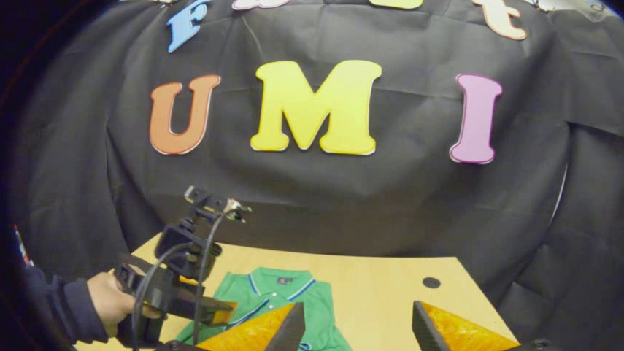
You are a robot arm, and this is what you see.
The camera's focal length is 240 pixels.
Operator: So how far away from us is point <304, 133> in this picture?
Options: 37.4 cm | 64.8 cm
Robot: 64.8 cm
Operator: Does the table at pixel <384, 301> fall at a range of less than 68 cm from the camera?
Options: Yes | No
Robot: Yes
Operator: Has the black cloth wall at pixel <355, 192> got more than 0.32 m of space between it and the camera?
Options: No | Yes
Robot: Yes
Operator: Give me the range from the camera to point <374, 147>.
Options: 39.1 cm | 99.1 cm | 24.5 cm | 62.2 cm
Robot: 62.2 cm
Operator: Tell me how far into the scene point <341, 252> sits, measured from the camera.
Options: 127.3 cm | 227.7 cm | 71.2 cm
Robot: 71.2 cm
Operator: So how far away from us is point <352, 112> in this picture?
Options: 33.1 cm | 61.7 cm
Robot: 61.7 cm
